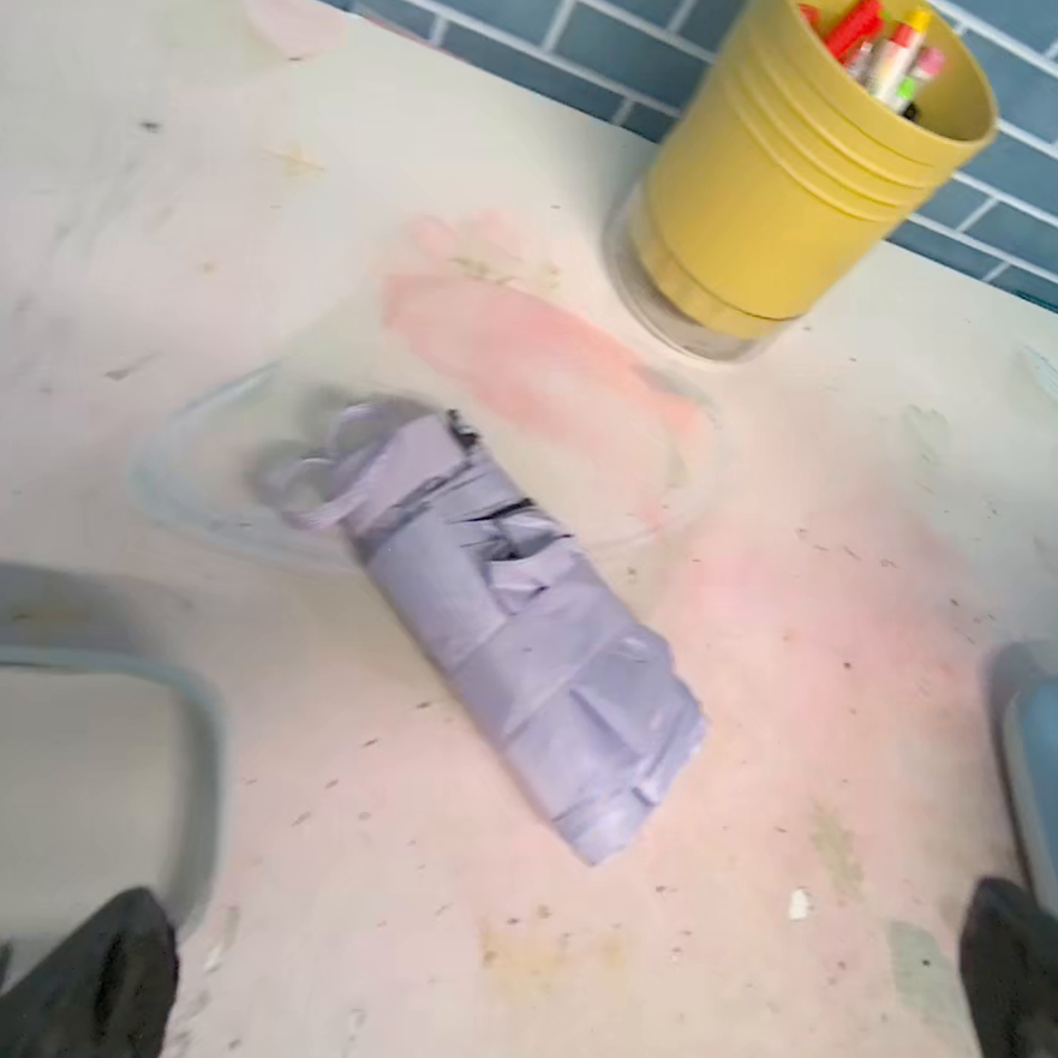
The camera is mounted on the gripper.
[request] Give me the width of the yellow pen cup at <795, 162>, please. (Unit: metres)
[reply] 0.10 metres
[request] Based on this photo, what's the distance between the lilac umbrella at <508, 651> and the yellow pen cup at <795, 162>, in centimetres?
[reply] 22 centimetres
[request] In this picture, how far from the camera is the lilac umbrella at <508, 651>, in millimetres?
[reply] 272 millimetres
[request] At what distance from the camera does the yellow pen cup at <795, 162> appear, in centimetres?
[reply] 34 centimetres
